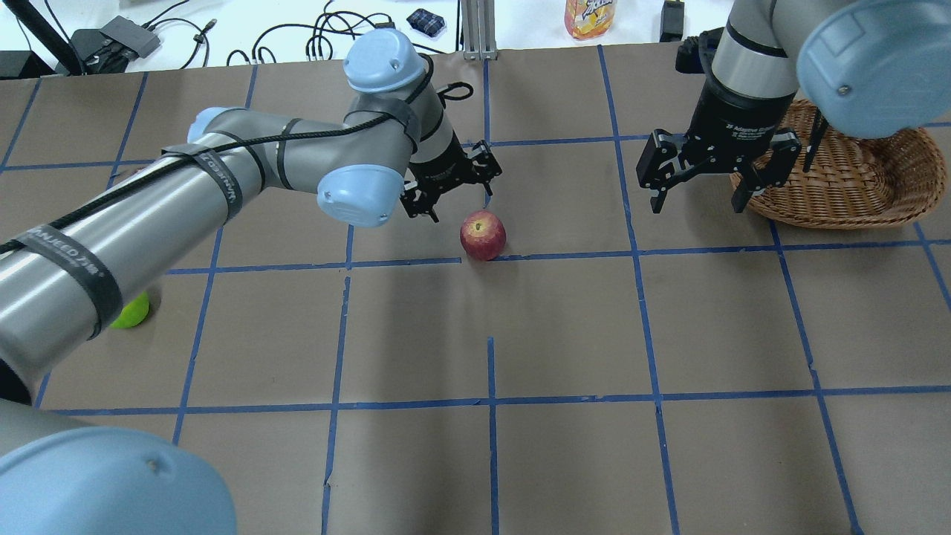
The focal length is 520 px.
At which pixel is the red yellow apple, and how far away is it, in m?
(483, 232), 0.840 m
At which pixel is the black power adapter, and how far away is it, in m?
(672, 13), 1.171 m
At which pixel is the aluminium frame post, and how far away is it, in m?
(478, 16), 0.974 m
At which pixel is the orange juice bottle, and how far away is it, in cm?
(584, 19), 114.5 cm
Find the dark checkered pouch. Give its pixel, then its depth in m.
(429, 24), 1.210 m
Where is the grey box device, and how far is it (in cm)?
(141, 41), 122.9 cm
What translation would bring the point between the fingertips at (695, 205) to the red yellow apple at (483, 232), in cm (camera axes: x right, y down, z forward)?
-24.1, 1.5, 24.5
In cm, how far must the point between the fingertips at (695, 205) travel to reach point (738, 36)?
21.9
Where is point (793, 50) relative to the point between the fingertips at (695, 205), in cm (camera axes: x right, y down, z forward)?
-4.9, -6.7, -26.5
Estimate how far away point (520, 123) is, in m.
0.996
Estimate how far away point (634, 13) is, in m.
1.212
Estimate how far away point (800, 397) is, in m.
0.768
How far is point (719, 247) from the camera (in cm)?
86.9
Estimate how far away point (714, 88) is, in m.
0.466
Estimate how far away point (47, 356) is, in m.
0.320
